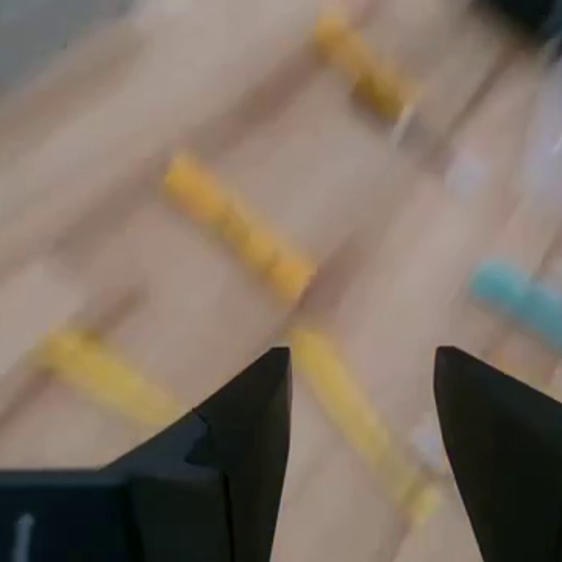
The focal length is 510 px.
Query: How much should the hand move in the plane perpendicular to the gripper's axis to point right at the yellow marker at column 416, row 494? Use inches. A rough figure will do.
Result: Right 2 inches, then down 7 inches
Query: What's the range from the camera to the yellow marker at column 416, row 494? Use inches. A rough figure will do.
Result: ~12 inches
